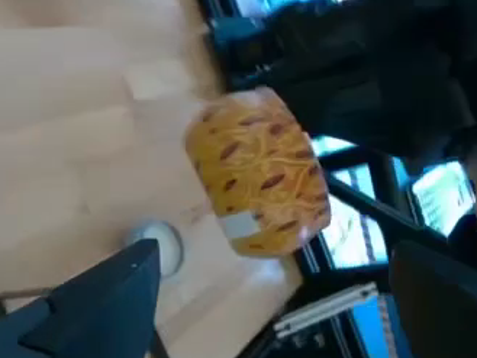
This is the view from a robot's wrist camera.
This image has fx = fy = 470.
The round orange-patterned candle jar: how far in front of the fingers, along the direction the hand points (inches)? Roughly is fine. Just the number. 2
